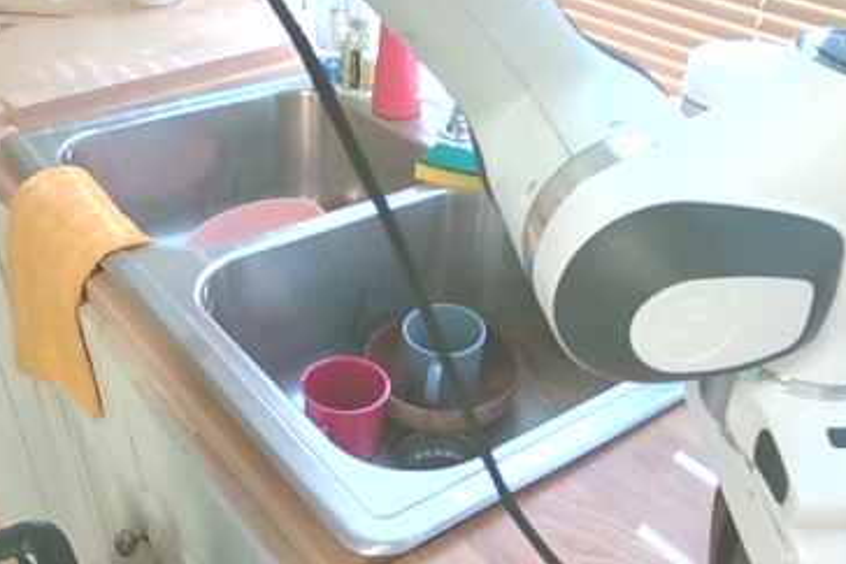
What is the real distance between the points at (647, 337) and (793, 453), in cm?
9.6
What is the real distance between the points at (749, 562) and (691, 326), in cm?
20.4
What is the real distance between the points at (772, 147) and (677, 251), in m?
0.05
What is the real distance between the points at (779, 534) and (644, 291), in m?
0.17
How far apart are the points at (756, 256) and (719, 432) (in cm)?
20.1
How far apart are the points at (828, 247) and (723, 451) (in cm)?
18.9
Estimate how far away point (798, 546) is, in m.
0.39
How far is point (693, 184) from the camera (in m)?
0.33
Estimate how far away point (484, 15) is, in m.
0.39
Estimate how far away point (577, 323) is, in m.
0.35
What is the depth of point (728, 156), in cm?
33.4
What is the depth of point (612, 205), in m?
0.34
